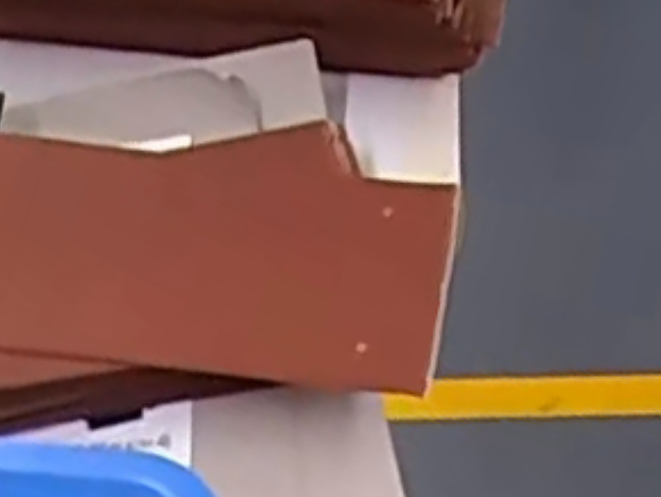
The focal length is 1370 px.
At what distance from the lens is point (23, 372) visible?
49.7 cm

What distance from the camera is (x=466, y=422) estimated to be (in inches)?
55.47

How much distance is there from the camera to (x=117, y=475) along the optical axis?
42.4 cm

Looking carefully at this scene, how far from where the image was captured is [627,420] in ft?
4.58

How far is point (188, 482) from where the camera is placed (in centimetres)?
41.9

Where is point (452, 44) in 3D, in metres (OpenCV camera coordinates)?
(0.054, -0.091, 0.610)

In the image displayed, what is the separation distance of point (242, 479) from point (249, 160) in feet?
0.46

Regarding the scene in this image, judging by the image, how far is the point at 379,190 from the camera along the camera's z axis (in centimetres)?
55.7

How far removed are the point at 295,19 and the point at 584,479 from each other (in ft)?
2.98

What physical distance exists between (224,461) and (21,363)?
8.1 cm

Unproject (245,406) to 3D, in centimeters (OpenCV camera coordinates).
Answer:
(-3.2, 5.9, 51.0)

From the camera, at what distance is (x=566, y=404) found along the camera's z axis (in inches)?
55.35

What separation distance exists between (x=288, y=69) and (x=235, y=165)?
6.4 centimetres

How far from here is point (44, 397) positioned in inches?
19.61

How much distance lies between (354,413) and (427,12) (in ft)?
0.61

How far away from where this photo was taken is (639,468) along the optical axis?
1.41m

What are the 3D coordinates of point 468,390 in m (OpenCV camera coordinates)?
(0.141, 0.146, 1.401)
